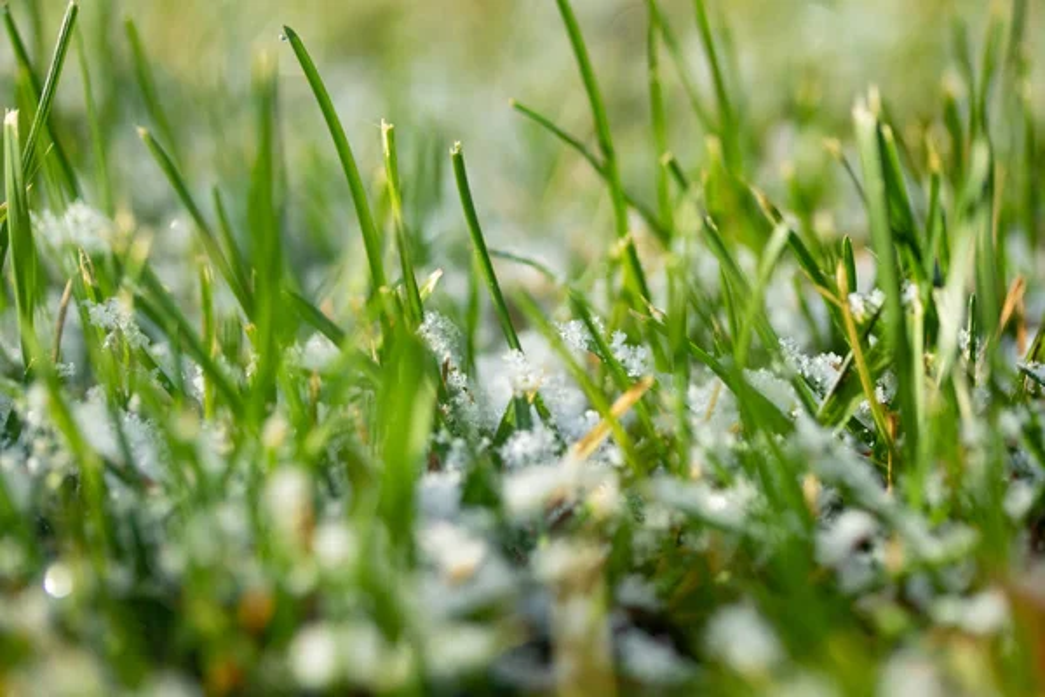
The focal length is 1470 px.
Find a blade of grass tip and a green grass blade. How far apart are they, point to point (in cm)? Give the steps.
Blade of grass tip: at (889, 267), depth ~ 20.0 cm
Green grass blade: at (265, 241), depth ~ 19.0 cm
Gap across the image ~ 8.3 cm
Depth gap = 20.0 - 19.0 = 1.0 cm
Distance = sqrt(gap across the image**2 + depth gap**2) = sqrt(8.3**2 + 1.0**2) = 8.4 cm
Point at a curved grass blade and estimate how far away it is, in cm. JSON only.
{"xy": [343, 155], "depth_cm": 22.8}
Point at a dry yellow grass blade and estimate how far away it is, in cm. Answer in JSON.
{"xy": [605, 424], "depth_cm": 20.5}
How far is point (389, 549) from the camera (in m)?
0.177
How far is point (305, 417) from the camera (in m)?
0.212
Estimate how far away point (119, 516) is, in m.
0.191
